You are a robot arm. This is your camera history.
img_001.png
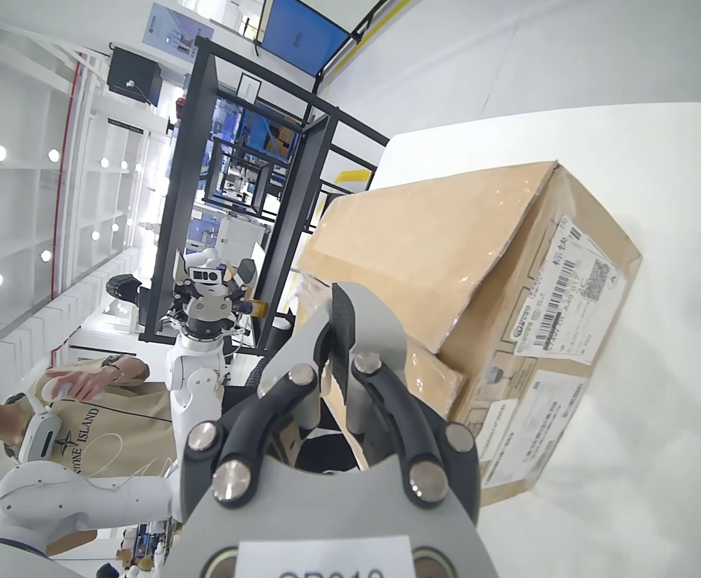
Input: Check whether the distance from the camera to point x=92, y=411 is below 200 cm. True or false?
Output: True.
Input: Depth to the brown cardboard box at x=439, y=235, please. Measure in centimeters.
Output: Its depth is about 18.8 cm.
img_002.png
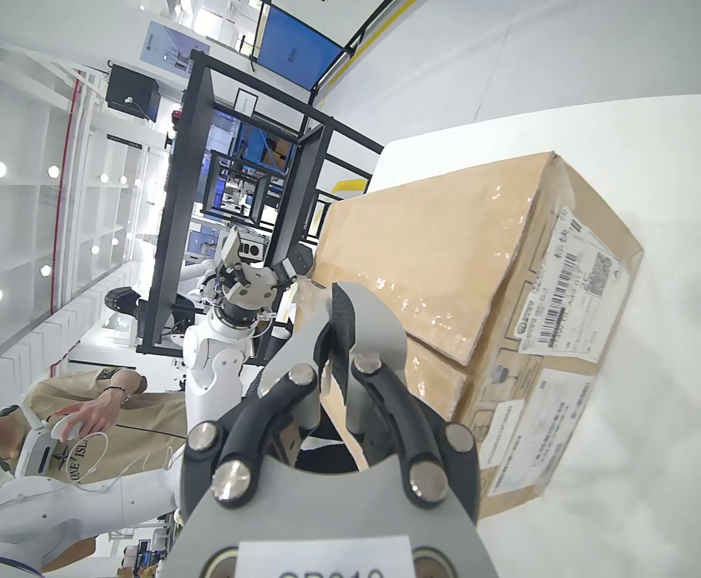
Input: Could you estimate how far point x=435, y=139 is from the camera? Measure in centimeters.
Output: I'd estimate 47.1 cm.
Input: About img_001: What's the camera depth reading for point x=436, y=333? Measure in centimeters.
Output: Its depth is about 15.8 cm.
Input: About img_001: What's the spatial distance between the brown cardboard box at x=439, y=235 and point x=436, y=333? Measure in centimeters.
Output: It comes to 7.3 cm.
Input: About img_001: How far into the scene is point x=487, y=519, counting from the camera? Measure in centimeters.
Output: Depth: 26.3 cm.
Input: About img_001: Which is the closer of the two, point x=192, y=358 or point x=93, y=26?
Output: It's point x=192, y=358.
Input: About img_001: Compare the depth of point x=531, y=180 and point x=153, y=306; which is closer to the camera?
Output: The closer one is point x=531, y=180.
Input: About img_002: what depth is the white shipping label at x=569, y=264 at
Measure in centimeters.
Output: 15.3 cm, roughly.
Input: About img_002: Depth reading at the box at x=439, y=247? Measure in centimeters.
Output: Roughly 18.4 cm from the viewpoint.
